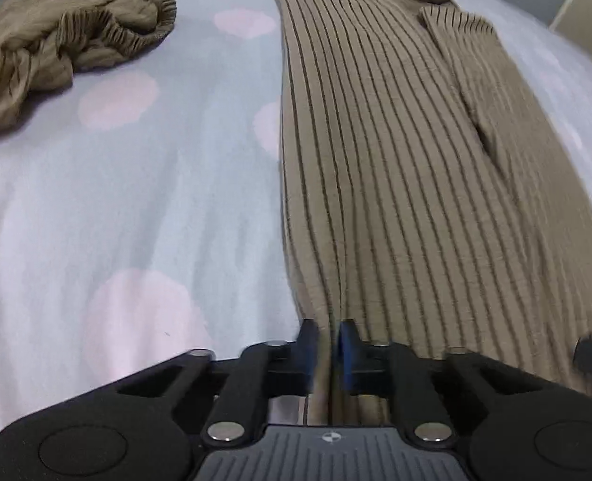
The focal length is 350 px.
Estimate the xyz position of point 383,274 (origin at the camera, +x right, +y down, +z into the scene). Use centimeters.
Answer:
(4.8, 1.9, 19.0)

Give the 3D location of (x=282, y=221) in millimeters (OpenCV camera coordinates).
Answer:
(-8, -11, 202)

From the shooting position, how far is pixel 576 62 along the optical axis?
0.667m

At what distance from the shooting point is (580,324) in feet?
0.622

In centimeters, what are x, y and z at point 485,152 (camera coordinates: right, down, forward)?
(15.9, -7.6, 26.0)

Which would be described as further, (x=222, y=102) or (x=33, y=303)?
(x=222, y=102)

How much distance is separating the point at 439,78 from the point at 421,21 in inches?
6.41

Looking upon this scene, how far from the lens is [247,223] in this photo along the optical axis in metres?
0.199

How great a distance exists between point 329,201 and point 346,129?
2.83 inches

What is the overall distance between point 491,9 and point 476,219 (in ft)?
2.766

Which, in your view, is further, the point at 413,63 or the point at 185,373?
the point at 413,63

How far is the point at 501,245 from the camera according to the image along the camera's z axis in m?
0.209

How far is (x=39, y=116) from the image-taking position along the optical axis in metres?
0.215

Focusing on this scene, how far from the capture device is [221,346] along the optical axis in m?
0.162

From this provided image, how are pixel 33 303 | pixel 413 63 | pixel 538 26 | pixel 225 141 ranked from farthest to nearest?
pixel 538 26
pixel 413 63
pixel 225 141
pixel 33 303

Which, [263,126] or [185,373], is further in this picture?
[263,126]

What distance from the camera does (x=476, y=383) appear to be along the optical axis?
6.8 centimetres

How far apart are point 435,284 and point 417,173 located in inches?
3.36

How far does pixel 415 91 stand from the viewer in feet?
0.932

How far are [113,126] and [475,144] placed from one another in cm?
28.2

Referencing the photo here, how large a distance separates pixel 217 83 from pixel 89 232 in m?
0.155

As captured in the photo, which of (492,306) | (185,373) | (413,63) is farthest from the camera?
(413,63)

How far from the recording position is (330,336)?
0.154 meters
